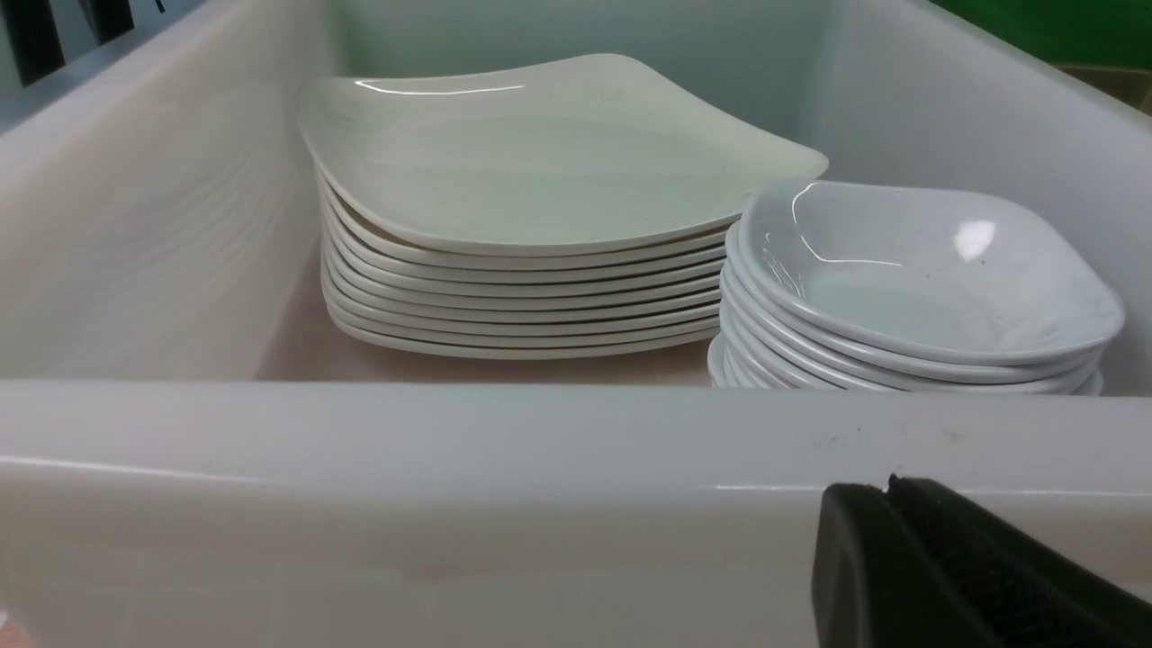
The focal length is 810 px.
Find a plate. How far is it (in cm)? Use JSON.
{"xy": [930, 271], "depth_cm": 32.1}
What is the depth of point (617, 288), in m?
0.353
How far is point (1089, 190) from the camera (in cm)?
30.6
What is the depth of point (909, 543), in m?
0.099
